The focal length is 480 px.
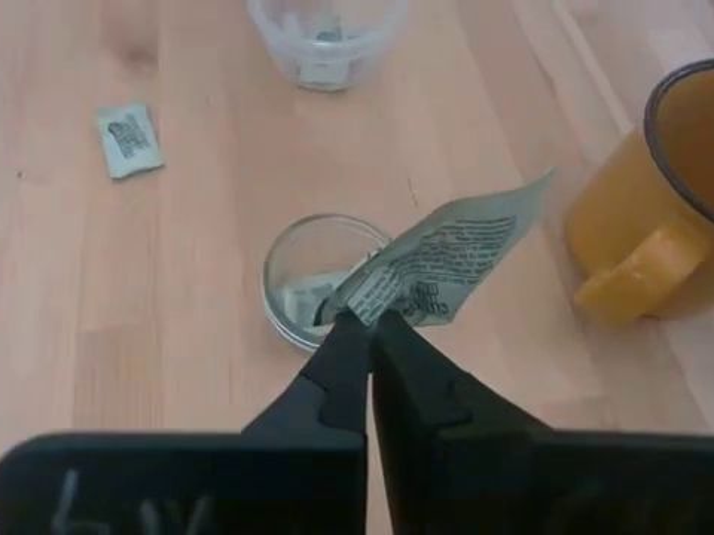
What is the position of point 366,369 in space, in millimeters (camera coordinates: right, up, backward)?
(1, -17, -80)

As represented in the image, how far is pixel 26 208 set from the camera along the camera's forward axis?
276 millimetres

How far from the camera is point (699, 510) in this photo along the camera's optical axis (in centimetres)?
3.8

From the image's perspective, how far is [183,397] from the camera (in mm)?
239

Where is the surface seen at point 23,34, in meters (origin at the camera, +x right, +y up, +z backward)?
(-0.249, 0.174, -0.335)

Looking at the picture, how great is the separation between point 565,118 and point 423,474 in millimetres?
347

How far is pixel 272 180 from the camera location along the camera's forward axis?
0.304 meters

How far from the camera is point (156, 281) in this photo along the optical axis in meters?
0.265

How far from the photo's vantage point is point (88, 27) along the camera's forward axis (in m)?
0.345

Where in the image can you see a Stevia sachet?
(441, 260)

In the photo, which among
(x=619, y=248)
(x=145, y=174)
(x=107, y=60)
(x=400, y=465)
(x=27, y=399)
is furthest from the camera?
(x=107, y=60)

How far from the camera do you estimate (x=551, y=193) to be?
1.054 feet

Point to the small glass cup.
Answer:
(316,280)

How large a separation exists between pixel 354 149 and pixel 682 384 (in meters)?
0.230

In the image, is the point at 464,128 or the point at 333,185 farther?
the point at 464,128

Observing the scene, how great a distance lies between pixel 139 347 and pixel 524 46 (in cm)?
34.7

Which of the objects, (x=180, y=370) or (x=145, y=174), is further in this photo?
(x=145, y=174)

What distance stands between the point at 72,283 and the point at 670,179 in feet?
0.983

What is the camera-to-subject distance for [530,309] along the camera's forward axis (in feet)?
0.929
